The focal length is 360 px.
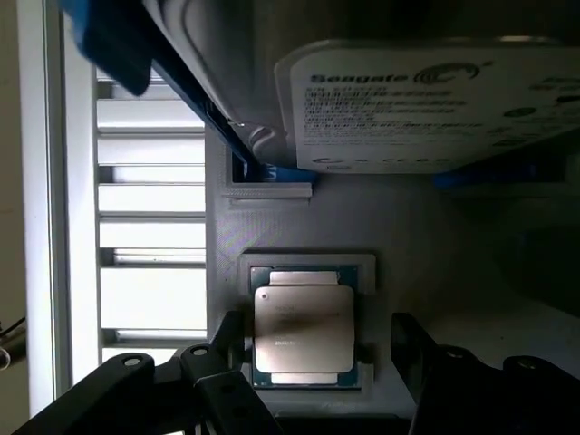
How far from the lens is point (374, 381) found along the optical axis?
165 mm

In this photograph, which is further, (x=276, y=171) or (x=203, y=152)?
(x=203, y=152)

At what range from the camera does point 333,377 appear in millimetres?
154

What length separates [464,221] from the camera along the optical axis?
0.523 feet

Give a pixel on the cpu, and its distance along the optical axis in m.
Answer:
(304,324), 0.150 m

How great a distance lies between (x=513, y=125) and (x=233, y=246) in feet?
0.392

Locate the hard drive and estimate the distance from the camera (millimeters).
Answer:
(435,100), 57 millimeters

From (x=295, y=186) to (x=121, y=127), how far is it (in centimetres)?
10.0

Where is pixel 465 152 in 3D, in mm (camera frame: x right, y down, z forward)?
(50, -19, 100)

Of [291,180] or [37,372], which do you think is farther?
[37,372]

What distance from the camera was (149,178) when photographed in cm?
17.1

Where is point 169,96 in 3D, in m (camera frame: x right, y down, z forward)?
(-0.056, -0.059, 0.167)

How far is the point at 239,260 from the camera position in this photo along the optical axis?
0.508ft

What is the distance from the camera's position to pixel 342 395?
0.514 ft

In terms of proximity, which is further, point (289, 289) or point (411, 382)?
point (289, 289)

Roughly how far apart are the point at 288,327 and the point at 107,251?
0.097 metres

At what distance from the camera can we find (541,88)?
2.04 inches

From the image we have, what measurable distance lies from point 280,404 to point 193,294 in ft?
0.212

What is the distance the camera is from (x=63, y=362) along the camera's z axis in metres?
0.177
